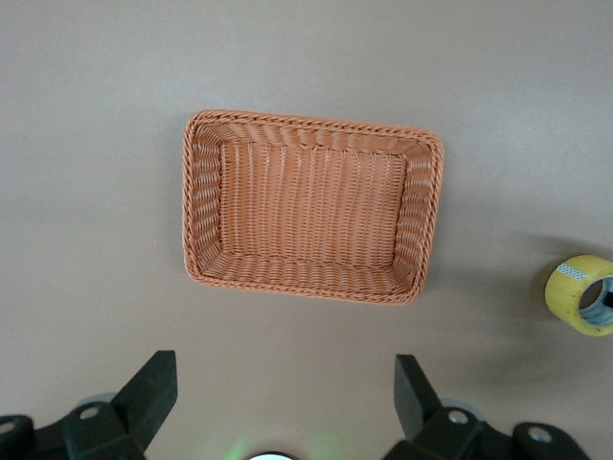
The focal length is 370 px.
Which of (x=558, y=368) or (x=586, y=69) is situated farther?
(x=558, y=368)

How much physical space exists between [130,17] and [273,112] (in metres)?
0.237

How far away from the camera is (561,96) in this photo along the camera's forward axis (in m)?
0.519

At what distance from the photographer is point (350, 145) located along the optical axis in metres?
0.524

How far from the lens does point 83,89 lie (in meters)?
0.541

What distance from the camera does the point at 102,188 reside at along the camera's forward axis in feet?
1.886

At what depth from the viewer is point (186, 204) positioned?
51.0 centimetres

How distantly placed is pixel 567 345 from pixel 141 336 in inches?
28.16

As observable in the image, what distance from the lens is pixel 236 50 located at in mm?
521

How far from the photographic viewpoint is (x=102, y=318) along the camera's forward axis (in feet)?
2.059

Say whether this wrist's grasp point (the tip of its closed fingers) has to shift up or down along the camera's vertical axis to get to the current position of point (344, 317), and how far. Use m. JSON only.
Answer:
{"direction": "down", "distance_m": 0.075}

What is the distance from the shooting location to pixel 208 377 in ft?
2.119

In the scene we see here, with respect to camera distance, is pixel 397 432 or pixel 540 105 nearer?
pixel 540 105

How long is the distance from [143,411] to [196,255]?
43.0cm

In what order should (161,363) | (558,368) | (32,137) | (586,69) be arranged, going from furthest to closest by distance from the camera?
(558,368)
(32,137)
(586,69)
(161,363)

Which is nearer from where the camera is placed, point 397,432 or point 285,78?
point 285,78

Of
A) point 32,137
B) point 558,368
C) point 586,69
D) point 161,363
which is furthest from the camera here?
point 558,368

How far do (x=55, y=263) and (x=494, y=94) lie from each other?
730 millimetres

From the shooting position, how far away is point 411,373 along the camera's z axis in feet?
0.434

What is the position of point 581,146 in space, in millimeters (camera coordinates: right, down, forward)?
(395, -128, 534)

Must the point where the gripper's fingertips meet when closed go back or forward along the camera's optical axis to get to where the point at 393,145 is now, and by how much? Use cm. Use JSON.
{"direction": "forward", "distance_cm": 34.7}

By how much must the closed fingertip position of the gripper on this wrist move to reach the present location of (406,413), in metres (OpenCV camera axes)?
(0.045, 0.002, -0.032)

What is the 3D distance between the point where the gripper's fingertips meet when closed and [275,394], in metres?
0.534

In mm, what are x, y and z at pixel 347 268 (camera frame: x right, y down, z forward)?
(58, 54, 577)

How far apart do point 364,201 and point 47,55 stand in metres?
0.507

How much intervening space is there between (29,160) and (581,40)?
82.0cm

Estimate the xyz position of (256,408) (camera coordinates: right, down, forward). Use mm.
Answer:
(-95, 310, 657)
